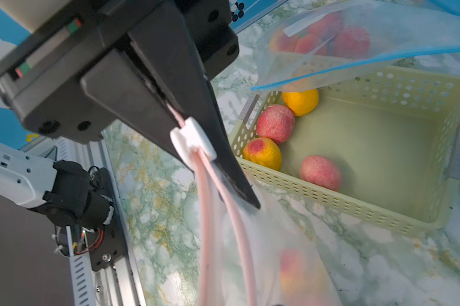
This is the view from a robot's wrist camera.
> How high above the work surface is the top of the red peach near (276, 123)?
0.05 metres.
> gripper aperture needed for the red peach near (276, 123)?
0.06 metres.
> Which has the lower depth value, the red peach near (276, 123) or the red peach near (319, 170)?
The red peach near (319, 170).
